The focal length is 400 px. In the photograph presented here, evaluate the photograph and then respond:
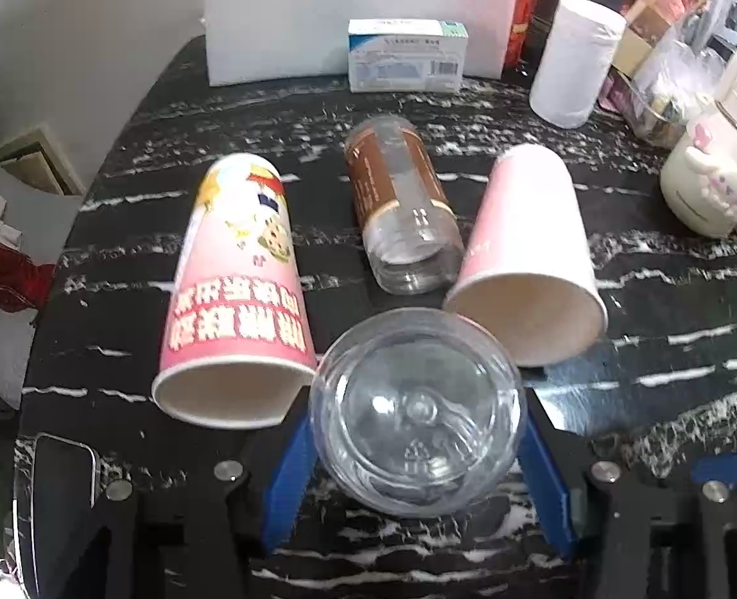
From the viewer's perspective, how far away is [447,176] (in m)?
0.322

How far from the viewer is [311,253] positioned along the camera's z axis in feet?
0.942

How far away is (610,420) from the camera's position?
0.214 m

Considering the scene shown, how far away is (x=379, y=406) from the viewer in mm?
108

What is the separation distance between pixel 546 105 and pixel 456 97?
0.328ft

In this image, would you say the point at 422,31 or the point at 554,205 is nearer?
the point at 554,205

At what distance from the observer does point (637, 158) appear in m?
0.339

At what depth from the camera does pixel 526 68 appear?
0.425m

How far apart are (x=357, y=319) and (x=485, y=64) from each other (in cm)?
34.1

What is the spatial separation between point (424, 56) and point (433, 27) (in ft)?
0.110

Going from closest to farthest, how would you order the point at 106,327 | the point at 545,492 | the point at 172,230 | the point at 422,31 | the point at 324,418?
the point at 545,492 < the point at 324,418 < the point at 106,327 < the point at 172,230 < the point at 422,31

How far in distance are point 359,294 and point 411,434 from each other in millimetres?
172

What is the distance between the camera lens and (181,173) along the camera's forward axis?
0.340 meters

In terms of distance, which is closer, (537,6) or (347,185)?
(347,185)

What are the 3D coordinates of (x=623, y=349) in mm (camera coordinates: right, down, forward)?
(180, 38, 238)

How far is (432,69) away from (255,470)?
40.7 centimetres

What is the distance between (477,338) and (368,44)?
35.0 cm

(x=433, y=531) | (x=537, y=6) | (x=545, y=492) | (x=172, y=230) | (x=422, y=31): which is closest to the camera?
(x=545, y=492)

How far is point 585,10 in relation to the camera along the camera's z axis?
255mm

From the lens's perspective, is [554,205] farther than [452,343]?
Yes

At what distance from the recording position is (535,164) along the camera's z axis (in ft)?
0.777

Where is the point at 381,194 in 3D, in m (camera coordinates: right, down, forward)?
(0.007, -0.064, 0.236)

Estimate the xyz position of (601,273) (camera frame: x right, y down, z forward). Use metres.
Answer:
(0.181, -0.020, 0.270)
